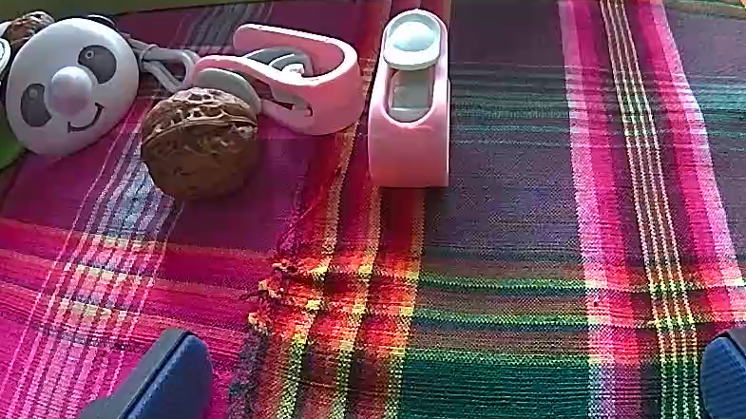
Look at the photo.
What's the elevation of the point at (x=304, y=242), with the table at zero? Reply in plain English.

Relative to the table, the height of the point at (x=304, y=242) is 0.0 cm.

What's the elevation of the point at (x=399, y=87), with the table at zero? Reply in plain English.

Measured up from the table, the point at (x=399, y=87) is at 2.0 cm.

